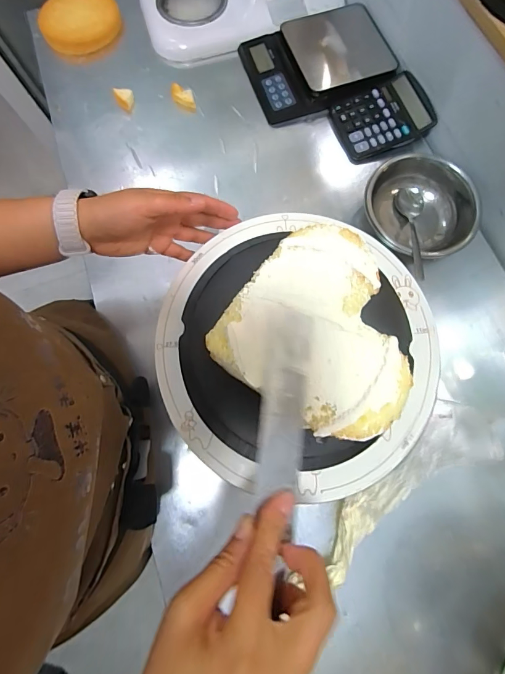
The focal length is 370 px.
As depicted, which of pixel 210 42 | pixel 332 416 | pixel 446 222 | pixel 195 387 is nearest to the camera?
pixel 332 416

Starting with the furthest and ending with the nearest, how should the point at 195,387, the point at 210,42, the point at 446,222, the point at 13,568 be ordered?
the point at 210,42, the point at 446,222, the point at 195,387, the point at 13,568

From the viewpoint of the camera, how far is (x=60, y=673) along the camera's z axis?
4.009 ft

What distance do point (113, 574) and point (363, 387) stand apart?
0.338 m

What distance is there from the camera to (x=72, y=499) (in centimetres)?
24.5

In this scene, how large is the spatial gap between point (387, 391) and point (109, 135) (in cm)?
60.7

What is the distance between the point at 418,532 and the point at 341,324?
55.2 cm

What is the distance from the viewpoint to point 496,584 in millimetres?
583

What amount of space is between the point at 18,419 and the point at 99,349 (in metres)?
0.246

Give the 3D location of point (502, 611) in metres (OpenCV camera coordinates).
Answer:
(0.319, 0.335, 0.555)

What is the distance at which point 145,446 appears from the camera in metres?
0.435

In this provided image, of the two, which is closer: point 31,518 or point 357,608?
point 31,518

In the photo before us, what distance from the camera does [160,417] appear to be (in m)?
0.533

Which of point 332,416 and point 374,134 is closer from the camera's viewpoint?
point 332,416

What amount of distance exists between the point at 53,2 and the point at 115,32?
0.529ft

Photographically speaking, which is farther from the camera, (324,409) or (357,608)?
(357,608)

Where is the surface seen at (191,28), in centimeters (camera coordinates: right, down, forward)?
(-11.5, -58.0, 58.3)

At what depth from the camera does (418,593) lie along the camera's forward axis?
24.68 inches

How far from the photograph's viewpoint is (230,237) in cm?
40.7

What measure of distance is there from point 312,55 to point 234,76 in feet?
0.483

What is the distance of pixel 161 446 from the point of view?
52.2cm

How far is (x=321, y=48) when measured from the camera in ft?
1.840

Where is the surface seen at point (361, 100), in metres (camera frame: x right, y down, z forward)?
(0.188, -0.410, 0.563)
